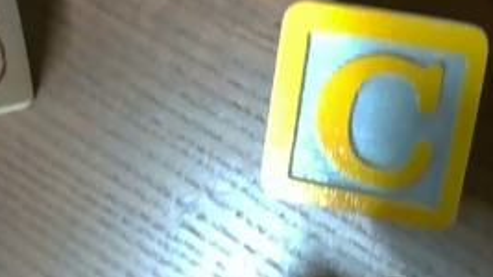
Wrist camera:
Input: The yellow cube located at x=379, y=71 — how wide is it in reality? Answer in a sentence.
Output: The yellow cube located at x=379, y=71 is roughly 3.0 centimetres across.
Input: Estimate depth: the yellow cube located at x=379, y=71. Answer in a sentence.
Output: Seen from the camera, the yellow cube located at x=379, y=71 lies at a depth of 8.8 centimetres.
